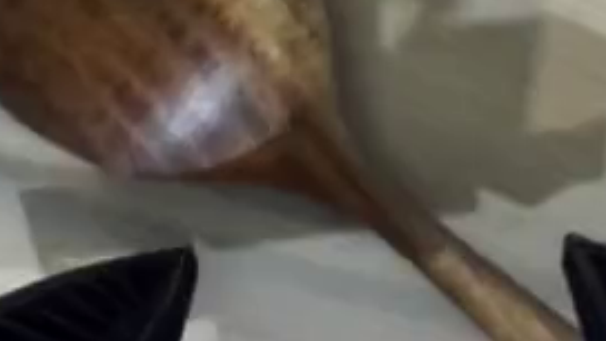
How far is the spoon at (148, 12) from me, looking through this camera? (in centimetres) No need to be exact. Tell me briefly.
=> 17 centimeters.
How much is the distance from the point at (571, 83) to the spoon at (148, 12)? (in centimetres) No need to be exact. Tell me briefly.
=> approx 10 centimeters
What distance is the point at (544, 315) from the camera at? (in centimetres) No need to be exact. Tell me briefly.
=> Looks like 23 centimeters.
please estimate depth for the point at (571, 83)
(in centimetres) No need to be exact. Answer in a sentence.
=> It's roughly 20 centimeters from the lens.
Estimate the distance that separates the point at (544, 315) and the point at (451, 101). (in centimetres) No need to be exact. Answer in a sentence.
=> My estimate is 7 centimeters.
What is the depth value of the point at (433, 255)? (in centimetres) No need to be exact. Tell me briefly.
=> Roughly 21 centimeters.
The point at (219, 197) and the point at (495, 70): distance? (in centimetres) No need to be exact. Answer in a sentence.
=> I get 7 centimeters.
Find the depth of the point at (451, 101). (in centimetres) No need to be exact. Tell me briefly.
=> Maybe 20 centimeters.
